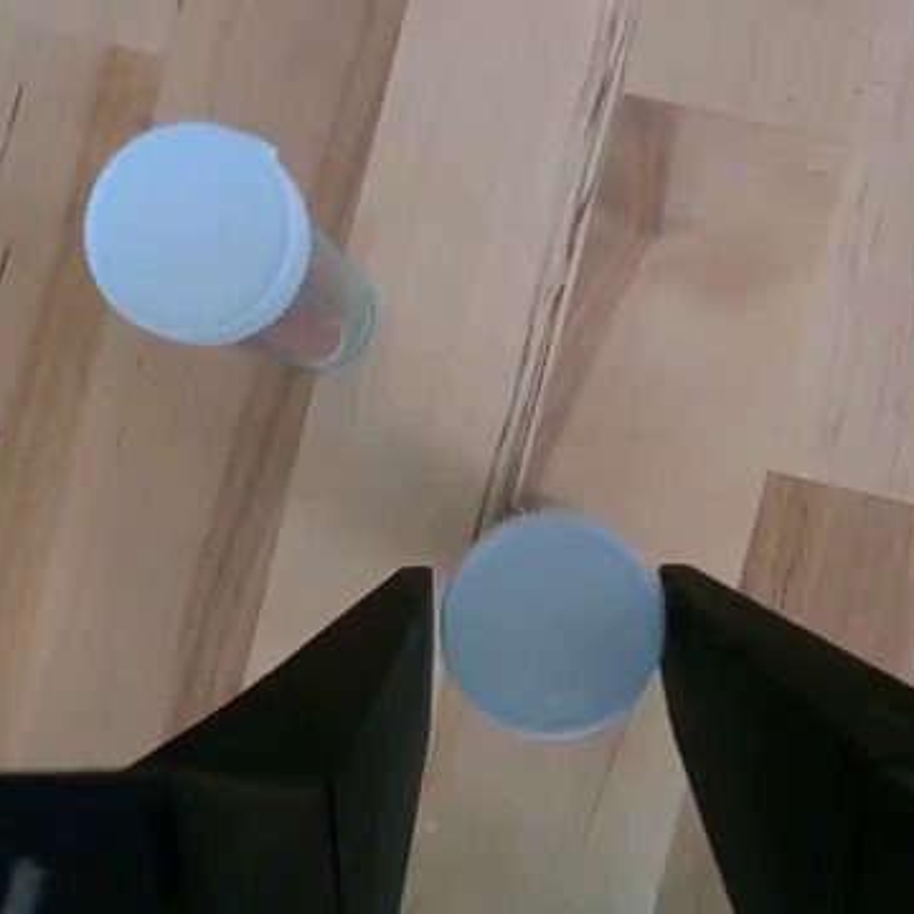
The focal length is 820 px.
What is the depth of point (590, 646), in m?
0.095
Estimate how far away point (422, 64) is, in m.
0.157
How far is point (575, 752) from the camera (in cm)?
15.6
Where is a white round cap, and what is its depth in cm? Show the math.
Location: (194, 214)
Edge pixels: (85, 233), (311, 233)
Span in the image = 311 - 85 = 226 px
Actual span ≈ 2.7 cm
Distance from the camera = focal length · actual span / span in the image = 820 · 2.7 / 226 = 9.8 cm
